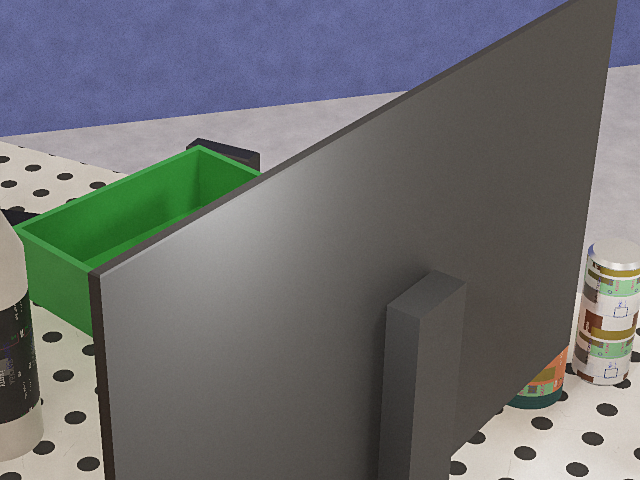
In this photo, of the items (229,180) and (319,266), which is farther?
(229,180)

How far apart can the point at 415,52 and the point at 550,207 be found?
3.048m

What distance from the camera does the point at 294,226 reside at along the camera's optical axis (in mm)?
714

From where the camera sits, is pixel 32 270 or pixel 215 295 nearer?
pixel 215 295

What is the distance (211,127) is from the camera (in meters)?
3.800

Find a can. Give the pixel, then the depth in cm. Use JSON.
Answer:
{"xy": [607, 312], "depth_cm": 118.1}

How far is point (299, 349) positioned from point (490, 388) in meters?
0.297

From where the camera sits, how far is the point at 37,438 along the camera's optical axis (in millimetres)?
1135

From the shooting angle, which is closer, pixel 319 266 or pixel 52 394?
pixel 319 266

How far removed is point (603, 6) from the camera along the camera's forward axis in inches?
37.53

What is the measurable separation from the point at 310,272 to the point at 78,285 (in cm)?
56.4

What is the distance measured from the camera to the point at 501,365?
40.11 inches

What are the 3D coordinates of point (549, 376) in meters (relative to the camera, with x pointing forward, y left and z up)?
(1.178, -0.206, -0.122)

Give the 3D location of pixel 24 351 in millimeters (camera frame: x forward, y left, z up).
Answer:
(1084, 244, -92)

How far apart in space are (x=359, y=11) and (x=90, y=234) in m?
2.593

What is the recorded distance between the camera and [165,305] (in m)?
0.642

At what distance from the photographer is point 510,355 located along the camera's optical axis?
1.027 m

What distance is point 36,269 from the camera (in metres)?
1.302
